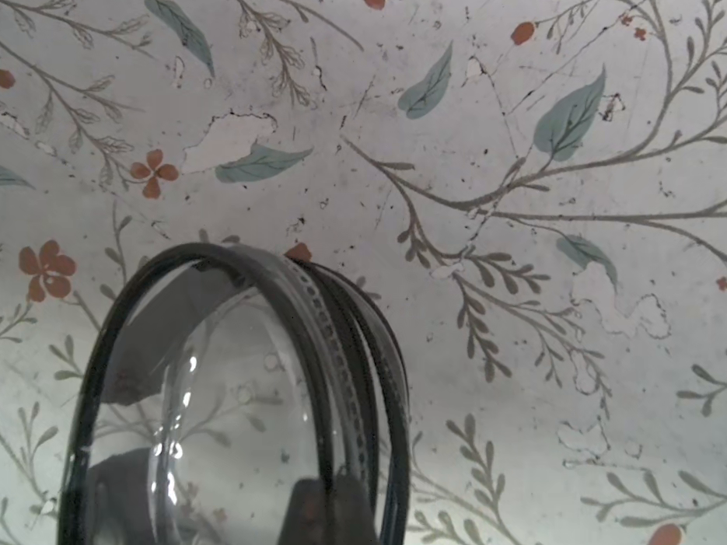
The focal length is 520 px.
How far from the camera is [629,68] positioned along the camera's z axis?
0.161 metres

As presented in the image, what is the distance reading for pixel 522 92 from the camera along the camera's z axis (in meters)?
0.162

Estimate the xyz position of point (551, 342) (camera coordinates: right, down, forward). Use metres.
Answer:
(0.056, 0.019, 0.163)

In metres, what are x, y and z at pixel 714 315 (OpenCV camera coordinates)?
(0.104, 0.011, 0.162)

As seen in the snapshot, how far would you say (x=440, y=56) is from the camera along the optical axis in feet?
0.533

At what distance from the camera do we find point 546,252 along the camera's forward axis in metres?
0.162

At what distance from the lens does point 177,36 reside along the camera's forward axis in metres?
0.164

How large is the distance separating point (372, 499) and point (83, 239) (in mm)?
119

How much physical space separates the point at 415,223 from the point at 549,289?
4.4 cm

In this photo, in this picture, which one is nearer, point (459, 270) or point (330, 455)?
point (330, 455)

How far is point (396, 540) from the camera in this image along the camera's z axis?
4.68 inches

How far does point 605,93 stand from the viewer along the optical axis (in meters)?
0.162

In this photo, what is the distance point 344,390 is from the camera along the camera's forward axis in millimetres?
112

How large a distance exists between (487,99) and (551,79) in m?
0.021

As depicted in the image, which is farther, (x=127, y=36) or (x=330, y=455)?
(x=127, y=36)

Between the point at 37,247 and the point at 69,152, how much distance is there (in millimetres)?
31

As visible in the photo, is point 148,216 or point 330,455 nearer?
point 330,455

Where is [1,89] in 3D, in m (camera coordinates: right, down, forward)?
(-0.122, -0.058, 0.165)

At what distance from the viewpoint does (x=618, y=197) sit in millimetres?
162

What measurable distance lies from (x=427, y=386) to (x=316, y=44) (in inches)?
4.21

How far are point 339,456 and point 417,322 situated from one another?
61mm
